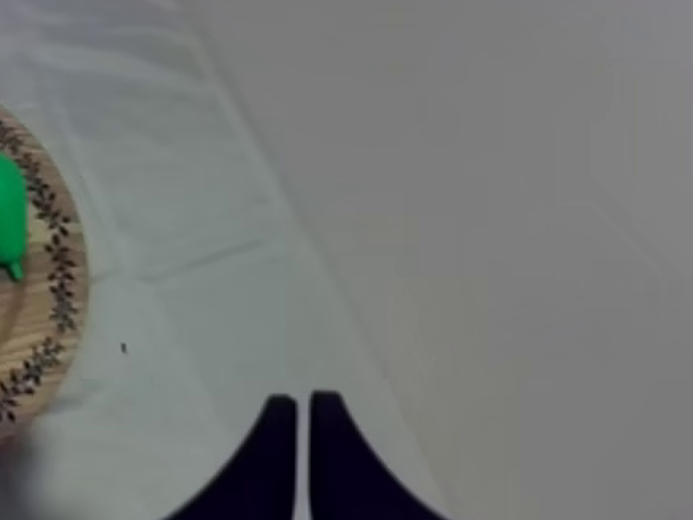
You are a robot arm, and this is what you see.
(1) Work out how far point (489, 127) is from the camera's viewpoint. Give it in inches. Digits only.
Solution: 20.7
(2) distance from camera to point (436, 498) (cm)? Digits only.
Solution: 60.7
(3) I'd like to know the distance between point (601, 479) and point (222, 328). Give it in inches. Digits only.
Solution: 15.1
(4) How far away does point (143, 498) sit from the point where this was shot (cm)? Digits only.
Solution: 40.0
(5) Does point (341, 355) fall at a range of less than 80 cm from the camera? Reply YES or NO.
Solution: YES
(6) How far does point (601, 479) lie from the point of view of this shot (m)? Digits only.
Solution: 0.534
